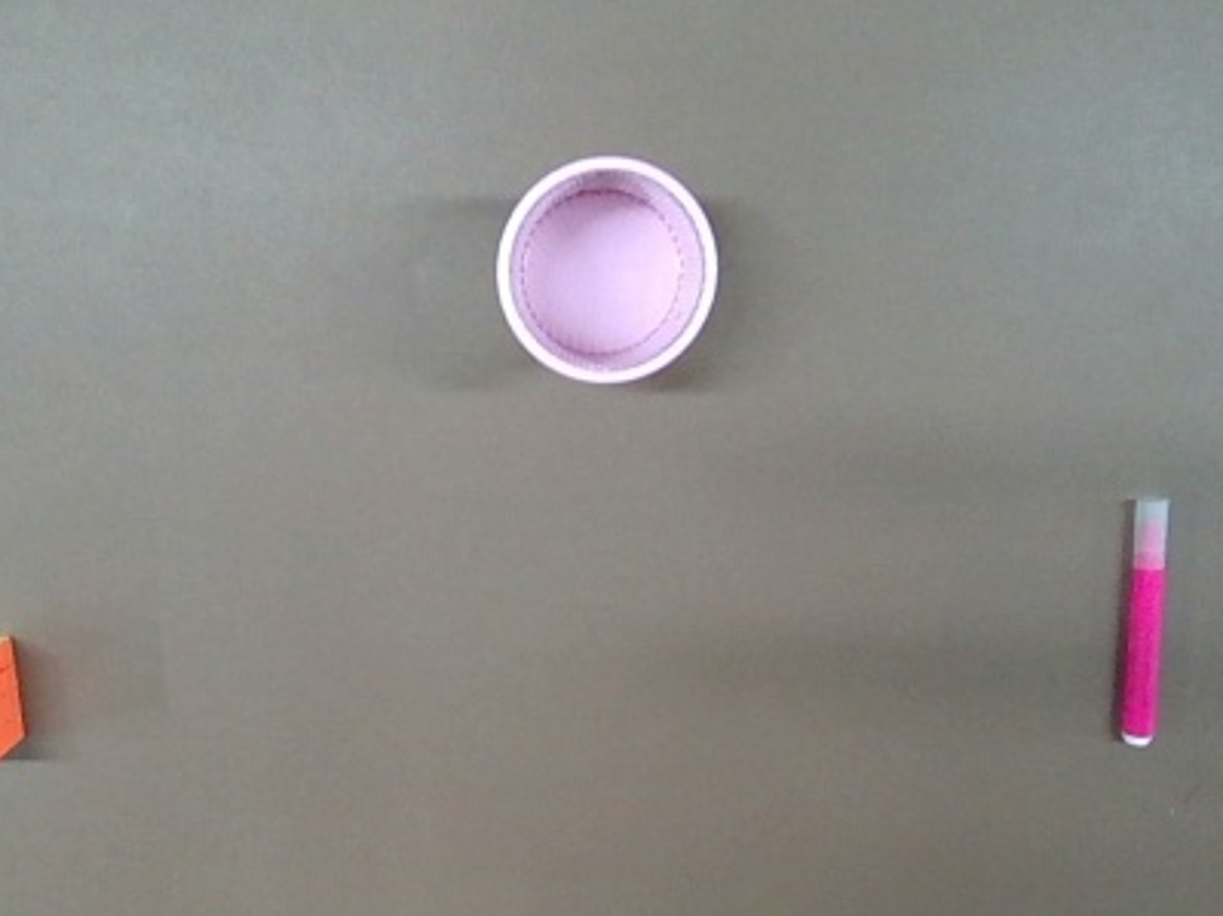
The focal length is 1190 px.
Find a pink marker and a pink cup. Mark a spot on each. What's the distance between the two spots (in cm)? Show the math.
Pink marker: at (1154, 510), depth: about 59.9 cm
Pink cup: at (608, 246), depth: about 57.0 cm
Offset across the image: about 30.5 cm
Depth offset = 59.9 - 57.0 = 2.9 cm
Distance = sqrt(offset across the image^2 + depth offset^2) = sqrt(30.5^2 + 2.9^2) = 30.6 cm
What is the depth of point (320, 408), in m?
0.600
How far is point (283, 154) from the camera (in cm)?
56.8
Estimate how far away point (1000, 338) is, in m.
0.582
